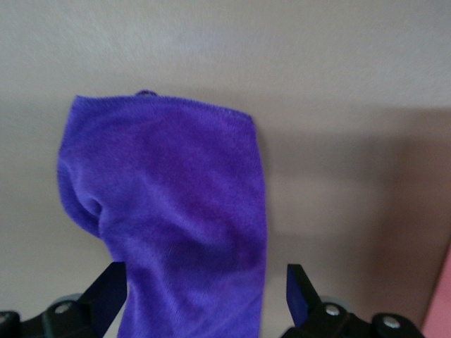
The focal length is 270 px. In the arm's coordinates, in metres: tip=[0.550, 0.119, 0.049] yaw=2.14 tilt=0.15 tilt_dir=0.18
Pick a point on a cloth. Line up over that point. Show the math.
Cloth: pixel (177, 211)
Going straight down, the gripper lands at: (213, 248)
Gap right in the picture ≈ -0.023 m
Gap up in the picture ≈ 0.027 m
Picture right, in the arm's axes = (cos(yaw), sin(yaw)) = (cos(2.14), sin(2.14)) = (-0.539, 0.842)
Picture up, in the arm's axes = (-sin(yaw), cos(yaw)) = (-0.842, -0.539)
Move = gap right · picture right + gap up · picture up = -0.023 · (-0.539, 0.842) + 0.027 · (-0.842, -0.539) = (-0.010, -0.034) m
Goal = tip + move = (0.550, 0.119) + (-0.010, -0.034) = (0.540, 0.085) m
Length of the move = √((-0.010)² + (-0.034)²) = 0.035 m
Already lined up (within 0.02 m)? 0.035 ≥ 0.02, so no
